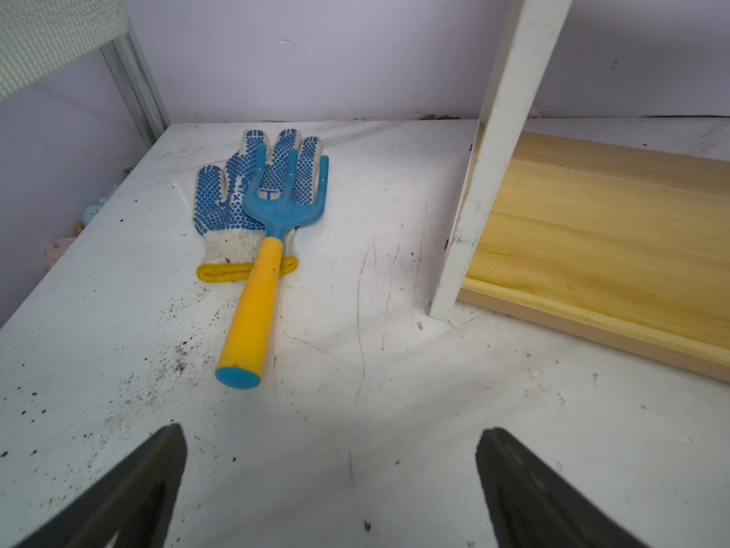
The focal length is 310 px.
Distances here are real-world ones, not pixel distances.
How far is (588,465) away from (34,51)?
0.320 metres

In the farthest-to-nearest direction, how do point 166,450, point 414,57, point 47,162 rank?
1. point 414,57
2. point 47,162
3. point 166,450

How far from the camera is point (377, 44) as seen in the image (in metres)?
0.338

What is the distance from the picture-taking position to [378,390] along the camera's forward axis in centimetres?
18.2

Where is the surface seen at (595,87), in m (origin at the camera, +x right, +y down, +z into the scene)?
(0.259, -0.198, 0.373)

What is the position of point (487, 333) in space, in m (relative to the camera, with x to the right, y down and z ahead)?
(0.078, 0.036, 0.208)

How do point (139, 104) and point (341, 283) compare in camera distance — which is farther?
point (139, 104)

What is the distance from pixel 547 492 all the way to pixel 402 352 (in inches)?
4.78

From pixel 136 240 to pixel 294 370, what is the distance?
0.190 meters

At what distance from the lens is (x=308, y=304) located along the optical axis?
0.218 m

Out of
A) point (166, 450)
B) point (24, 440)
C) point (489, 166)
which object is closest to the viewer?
point (166, 450)

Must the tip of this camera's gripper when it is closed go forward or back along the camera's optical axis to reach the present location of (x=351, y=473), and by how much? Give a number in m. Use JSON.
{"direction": "forward", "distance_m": 0.060}

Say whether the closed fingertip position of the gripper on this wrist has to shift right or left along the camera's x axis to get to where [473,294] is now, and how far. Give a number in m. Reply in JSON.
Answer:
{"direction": "right", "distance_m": 0.072}

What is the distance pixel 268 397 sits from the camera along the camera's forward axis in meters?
0.176

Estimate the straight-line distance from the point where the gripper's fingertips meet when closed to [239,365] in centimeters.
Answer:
8.8

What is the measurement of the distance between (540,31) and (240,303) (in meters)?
0.181

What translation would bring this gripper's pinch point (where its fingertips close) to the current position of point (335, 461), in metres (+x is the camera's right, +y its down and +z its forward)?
(-0.007, 0.041, 0.063)

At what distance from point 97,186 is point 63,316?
0.186 meters

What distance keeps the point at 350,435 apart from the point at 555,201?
208 mm

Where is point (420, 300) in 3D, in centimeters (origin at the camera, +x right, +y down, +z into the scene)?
(3.8, 1.7, 22.4)

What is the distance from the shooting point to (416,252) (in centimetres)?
25.2

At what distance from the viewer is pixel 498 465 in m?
0.098

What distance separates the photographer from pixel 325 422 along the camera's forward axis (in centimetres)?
16.9

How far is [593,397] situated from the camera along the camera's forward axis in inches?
7.30

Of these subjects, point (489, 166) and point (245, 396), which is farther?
point (245, 396)

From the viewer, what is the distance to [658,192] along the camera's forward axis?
0.803ft
